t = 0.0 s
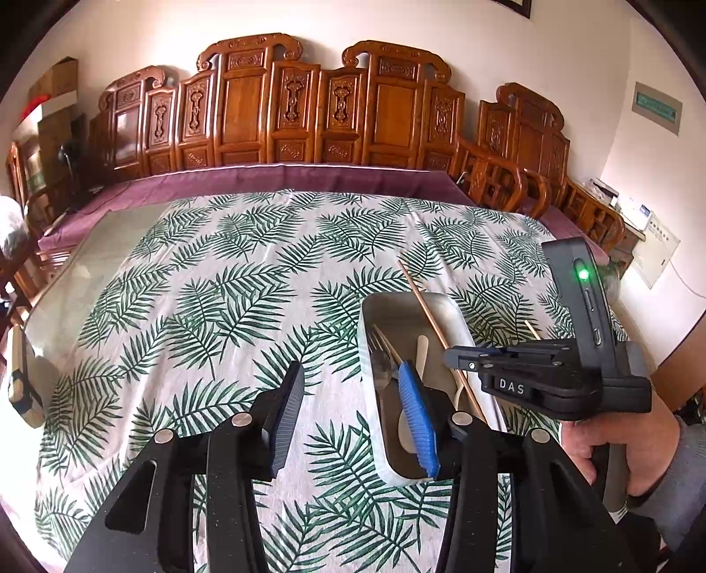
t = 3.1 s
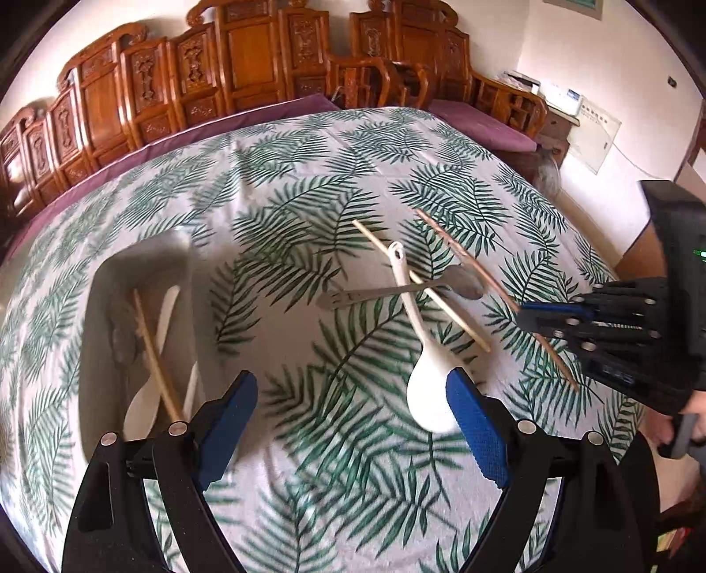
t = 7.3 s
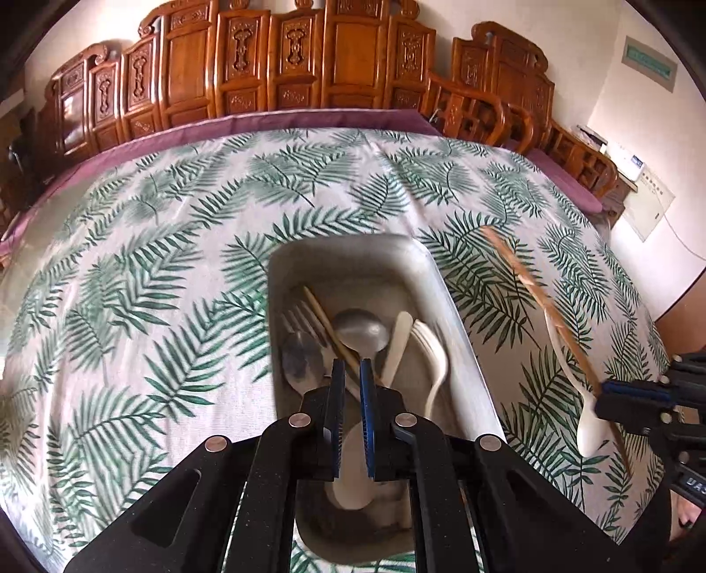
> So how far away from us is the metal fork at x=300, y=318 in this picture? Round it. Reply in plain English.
The metal fork at x=300, y=318 is at a depth of 21cm.
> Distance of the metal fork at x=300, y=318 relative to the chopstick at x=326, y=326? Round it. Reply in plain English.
Taking depth into account, the chopstick at x=326, y=326 and the metal fork at x=300, y=318 are 2cm apart.
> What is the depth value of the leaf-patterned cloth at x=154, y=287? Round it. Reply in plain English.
The distance between the lens and the leaf-patterned cloth at x=154, y=287 is 22cm.
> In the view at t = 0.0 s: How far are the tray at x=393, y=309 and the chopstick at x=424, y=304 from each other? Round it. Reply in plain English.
Straight-line distance, the tray at x=393, y=309 to the chopstick at x=424, y=304: 4cm.
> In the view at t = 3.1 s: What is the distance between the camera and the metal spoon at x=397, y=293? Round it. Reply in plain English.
The metal spoon at x=397, y=293 appears at a camera distance of 25cm.
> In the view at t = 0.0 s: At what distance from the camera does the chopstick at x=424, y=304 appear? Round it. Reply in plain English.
The distance from the camera to the chopstick at x=424, y=304 is 33cm.
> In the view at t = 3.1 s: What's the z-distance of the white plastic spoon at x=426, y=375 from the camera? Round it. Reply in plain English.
Along the camera's viewing axis, the white plastic spoon at x=426, y=375 is 18cm out.
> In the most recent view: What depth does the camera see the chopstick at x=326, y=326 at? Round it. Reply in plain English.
The distance between the lens and the chopstick at x=326, y=326 is 21cm.
